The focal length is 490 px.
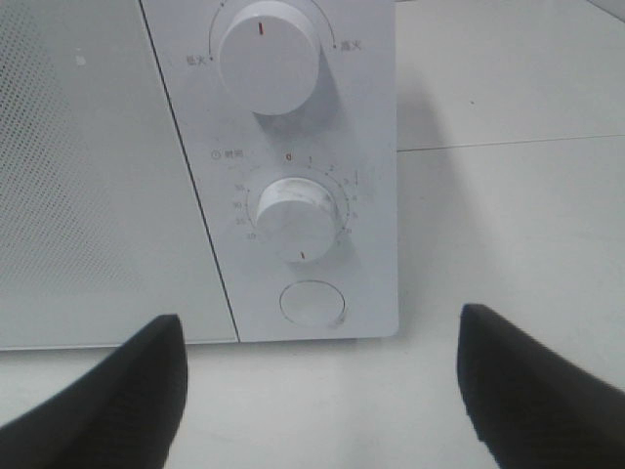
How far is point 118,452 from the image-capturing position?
0.088 metres

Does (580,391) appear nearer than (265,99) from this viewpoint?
Yes

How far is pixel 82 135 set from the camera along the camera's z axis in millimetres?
216

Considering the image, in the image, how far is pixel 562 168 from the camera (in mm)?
463

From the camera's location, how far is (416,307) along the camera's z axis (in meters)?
0.323

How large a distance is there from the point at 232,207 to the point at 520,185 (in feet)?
1.018

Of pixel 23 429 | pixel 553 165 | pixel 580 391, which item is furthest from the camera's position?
pixel 553 165

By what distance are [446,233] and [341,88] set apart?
0.734ft

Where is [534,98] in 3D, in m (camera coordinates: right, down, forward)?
(0.270, -0.144, 0.600)

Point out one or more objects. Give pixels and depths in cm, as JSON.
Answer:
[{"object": "button", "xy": [312, 302], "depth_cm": 26.5}, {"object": "timer knob", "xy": [296, 216], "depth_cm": 21.2}]

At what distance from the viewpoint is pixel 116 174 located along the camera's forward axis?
0.744 feet

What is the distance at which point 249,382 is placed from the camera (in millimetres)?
281

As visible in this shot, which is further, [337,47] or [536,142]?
[536,142]

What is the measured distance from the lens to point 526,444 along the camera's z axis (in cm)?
8.9

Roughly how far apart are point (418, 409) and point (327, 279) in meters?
0.086

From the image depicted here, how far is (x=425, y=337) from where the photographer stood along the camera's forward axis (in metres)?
0.302

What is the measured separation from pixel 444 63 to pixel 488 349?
2.219ft

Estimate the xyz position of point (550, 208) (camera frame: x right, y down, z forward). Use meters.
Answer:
(0.198, -0.006, 0.410)
